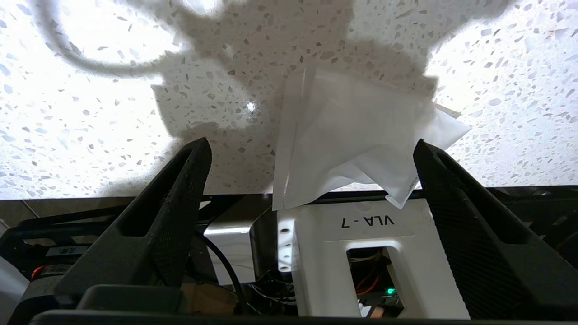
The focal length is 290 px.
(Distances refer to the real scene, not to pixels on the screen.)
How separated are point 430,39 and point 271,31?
6.9 cm

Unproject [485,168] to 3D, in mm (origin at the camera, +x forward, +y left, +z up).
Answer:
(185, -125, 0)

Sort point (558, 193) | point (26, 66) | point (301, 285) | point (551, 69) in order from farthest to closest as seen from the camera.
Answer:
1. point (558, 193)
2. point (301, 285)
3. point (551, 69)
4. point (26, 66)

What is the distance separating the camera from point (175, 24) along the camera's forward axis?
0.366 ft

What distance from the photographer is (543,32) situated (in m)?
0.130

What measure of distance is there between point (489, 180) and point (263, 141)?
154 millimetres

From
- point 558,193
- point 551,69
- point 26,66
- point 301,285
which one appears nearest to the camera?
point 26,66

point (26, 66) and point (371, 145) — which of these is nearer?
point (26, 66)

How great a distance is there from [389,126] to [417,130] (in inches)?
0.62

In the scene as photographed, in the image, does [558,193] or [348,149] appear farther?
[558,193]

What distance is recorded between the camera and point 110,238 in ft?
0.265

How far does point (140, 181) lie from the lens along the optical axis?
0.171 meters

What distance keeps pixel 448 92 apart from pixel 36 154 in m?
0.209

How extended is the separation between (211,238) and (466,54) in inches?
11.61

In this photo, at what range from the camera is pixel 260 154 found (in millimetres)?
164

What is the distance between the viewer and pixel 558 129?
167 mm

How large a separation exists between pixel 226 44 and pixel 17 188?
0.150 m

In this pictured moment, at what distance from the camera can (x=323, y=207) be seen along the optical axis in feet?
1.132

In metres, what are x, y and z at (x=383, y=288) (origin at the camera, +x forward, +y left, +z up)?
(0.408, -0.132, -0.168)

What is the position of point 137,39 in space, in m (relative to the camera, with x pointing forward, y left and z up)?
(0.114, 0.058, 0.050)

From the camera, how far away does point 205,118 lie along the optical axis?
5.65 inches

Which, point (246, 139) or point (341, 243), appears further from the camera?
point (341, 243)

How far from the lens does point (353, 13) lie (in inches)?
4.58
